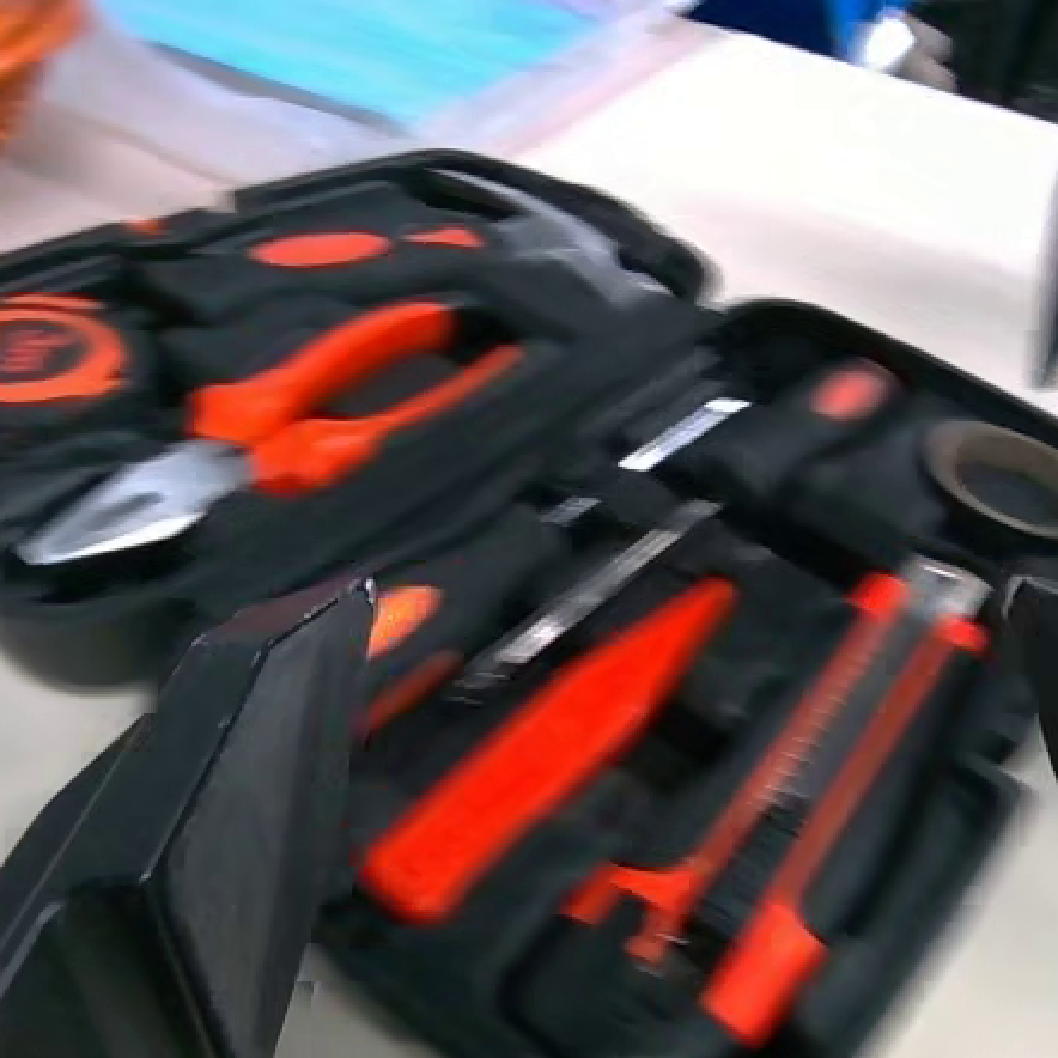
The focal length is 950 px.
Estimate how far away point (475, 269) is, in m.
0.28
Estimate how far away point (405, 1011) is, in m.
0.14
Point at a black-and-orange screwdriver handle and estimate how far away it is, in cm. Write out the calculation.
Pixel: (594, 709)
Edge pixels: (520, 709), (587, 781)
Apparent size = √((587 − 520)² + (781 − 709)²) = 98 px
Physical size ≈ 1.8 cm
Depth = focal length × physical size ÷ apparent size = 950 × 1.8 ÷ 98 = 17.4 cm
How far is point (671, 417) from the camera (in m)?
0.26
